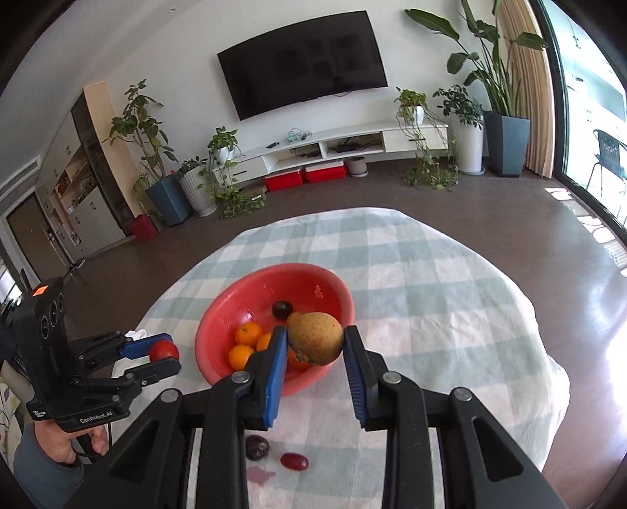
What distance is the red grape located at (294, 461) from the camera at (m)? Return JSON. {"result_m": 0.172}
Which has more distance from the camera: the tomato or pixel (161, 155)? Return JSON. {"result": "pixel (161, 155)"}
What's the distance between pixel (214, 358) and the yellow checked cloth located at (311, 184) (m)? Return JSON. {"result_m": null}
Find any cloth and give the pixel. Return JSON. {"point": [431, 313]}
